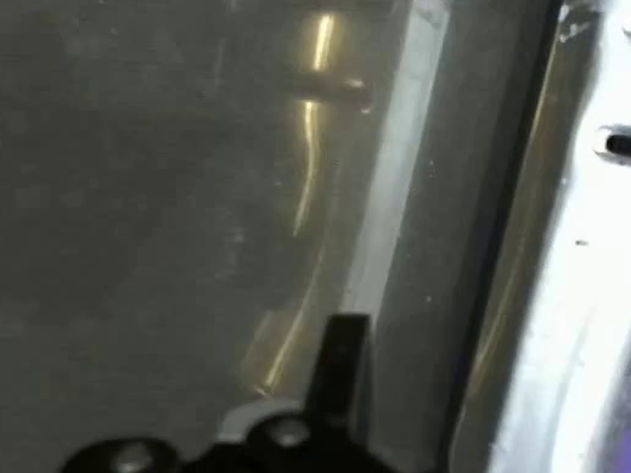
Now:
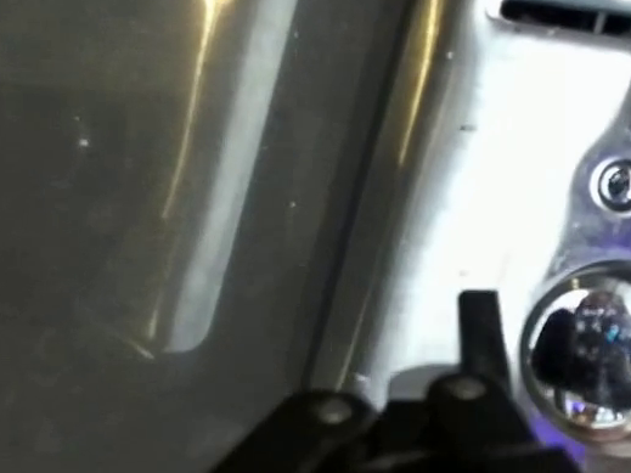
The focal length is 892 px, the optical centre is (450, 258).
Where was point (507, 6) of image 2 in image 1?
[612, 142]
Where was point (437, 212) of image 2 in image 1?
[555, 311]
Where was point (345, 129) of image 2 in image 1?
[469, 234]
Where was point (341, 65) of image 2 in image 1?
[464, 181]
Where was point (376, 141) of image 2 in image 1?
[499, 248]
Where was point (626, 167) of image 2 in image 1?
out of view
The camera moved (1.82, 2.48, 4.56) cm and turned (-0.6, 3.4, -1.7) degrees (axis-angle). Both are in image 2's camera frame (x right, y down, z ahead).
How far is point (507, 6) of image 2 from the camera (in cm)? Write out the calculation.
Match in image 1: (612, 142)
Lens distortion: small
Without the rotation = (612, 142) rotated by (0.6, -3.4, 1.7) degrees = (562, 138)
Parallax in y = 138 − 6 = 132 px
Pixels from centre = 138 − 258 = -120 px
Depth = (focal length × move down − pixels from centre × move ahead) / parallax = (892 × 2.48 − (-120) × 4.56) / 132 = (2212.16 − (-547.2)) / 132 = 2759.36 / 132 = 20.9 cm
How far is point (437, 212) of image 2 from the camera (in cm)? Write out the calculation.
Match in image 1: (555, 311)
Lens distortion: small
Without the rotation = (555, 311) rotated by (0.6, -3.4, 1.7) degrees = (500, 304)
Parallax in y = 304 − 212 = 92 px
Pixels from centre = 304 − 258 = 46 px
Depth = (focal length × move down − pixels from centre × move ahead) / parallax = (892 × 2.48 − 46 × 4.56) / 92 = (2212.16 − 209.76) / 92 = 2002.4 / 92 = 21.8 cm
